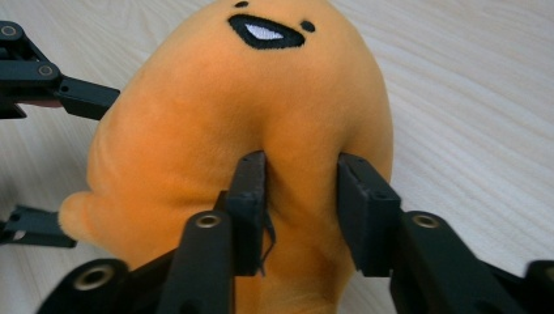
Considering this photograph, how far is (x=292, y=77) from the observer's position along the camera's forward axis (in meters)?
0.101

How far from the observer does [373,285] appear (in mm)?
142

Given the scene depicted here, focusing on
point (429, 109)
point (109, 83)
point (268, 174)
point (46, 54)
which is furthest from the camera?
point (46, 54)

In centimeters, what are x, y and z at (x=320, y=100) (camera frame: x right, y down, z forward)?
(1.6, -2.1, 10.4)

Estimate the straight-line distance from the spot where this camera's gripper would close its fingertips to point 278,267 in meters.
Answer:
0.036

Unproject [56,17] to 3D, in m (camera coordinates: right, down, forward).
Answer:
(-0.234, -0.150, 0.301)

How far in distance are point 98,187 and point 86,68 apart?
8.37 inches

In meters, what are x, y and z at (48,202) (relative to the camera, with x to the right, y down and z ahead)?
(-0.162, 0.032, 0.201)

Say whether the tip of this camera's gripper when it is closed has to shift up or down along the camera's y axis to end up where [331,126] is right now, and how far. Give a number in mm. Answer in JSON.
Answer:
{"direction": "up", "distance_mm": 18}

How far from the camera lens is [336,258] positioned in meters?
0.101

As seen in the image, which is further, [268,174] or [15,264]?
[15,264]

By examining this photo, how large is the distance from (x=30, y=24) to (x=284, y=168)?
14.57 inches

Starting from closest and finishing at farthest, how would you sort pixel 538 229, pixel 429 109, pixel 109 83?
pixel 538 229 < pixel 429 109 < pixel 109 83

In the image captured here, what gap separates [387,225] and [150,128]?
0.089 m

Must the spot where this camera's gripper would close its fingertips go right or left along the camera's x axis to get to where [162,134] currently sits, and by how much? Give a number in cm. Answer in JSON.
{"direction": "left", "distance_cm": 5.2}

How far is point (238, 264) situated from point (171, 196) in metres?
0.035

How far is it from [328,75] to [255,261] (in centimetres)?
6.8

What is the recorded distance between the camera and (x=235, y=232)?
74 mm

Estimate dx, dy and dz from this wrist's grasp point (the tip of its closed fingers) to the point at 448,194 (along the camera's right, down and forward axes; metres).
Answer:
(0.086, 0.012, 0.043)

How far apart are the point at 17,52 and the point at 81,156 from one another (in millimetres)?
84

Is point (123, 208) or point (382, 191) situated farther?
point (123, 208)

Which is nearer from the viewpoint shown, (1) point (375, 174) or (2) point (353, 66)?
(1) point (375, 174)

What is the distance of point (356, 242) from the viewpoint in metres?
0.080

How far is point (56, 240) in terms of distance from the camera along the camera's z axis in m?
0.150

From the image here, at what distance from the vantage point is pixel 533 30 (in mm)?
192

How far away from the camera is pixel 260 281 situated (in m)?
0.116

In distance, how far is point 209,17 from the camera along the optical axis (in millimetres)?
87
